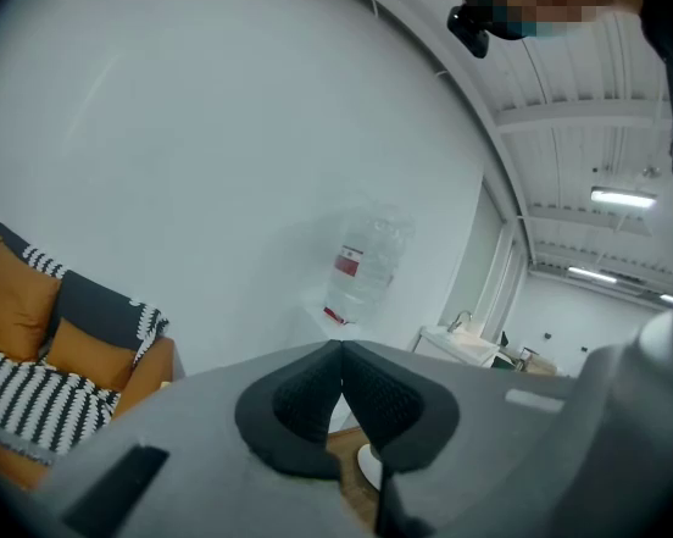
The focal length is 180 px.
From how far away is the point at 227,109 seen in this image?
502 millimetres

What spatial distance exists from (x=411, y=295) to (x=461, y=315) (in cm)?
87.7

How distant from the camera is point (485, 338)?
300.6 centimetres

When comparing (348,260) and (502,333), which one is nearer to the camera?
(348,260)

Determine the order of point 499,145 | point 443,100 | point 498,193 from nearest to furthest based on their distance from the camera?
point 443,100, point 499,145, point 498,193

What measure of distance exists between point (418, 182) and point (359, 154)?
465mm

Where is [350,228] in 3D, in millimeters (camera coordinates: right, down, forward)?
(60, -172, 772)

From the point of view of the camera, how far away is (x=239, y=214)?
65.0 cm

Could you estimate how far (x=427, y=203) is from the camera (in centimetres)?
109.5

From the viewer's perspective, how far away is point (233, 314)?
738 mm

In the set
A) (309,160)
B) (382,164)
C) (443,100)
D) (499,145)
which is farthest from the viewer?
(499,145)

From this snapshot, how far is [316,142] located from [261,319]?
0.827m

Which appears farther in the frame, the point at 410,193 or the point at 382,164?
the point at 410,193

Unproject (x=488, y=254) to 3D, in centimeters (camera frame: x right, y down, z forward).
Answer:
(231.0, -18.2, 232.3)

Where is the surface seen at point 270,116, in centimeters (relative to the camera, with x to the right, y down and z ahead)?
(-27.6, -61.2, 58.2)

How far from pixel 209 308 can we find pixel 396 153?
121.5 centimetres

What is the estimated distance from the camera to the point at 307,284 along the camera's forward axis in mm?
858

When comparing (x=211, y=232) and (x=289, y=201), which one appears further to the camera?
(x=289, y=201)

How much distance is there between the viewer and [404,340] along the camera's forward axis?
4.392ft

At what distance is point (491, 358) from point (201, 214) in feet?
8.253

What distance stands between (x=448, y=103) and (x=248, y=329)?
207.2 cm

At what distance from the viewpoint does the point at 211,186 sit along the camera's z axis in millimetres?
574

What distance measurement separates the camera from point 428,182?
105.8cm
